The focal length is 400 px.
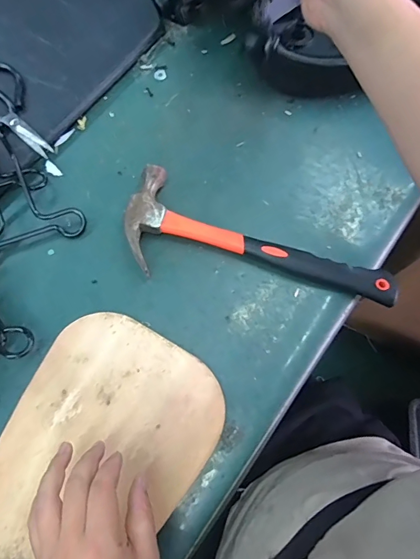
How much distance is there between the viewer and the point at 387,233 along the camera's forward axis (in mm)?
530

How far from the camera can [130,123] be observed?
0.568m

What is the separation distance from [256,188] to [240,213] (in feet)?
0.138

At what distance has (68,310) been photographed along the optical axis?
1.600ft

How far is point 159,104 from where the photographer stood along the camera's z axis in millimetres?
582

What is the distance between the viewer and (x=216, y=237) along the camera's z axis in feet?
1.624

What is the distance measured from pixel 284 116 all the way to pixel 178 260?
0.265 m

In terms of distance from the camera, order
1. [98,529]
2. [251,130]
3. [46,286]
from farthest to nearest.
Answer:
1. [251,130]
2. [46,286]
3. [98,529]

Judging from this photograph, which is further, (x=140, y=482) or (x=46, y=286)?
(x=46, y=286)

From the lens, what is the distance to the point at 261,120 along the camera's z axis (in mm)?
574

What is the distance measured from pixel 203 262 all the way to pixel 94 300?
14.4cm

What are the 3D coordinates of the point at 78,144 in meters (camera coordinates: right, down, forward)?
(-0.188, -0.194, 0.558)

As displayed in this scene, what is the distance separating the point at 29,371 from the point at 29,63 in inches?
17.53

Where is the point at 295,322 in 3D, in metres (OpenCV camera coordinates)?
(0.100, 0.051, 0.492)

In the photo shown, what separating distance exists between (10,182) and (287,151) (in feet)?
1.231

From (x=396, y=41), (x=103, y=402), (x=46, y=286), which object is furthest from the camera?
(x=46, y=286)

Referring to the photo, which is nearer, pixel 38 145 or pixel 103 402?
pixel 103 402

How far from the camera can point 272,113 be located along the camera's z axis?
22.81 inches

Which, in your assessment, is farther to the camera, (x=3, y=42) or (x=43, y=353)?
(x=3, y=42)

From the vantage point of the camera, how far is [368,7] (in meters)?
0.340

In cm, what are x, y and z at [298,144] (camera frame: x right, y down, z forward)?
(12.0, -18.7, 56.8)

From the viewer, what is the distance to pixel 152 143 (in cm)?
55.6

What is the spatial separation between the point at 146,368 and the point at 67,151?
32.7cm
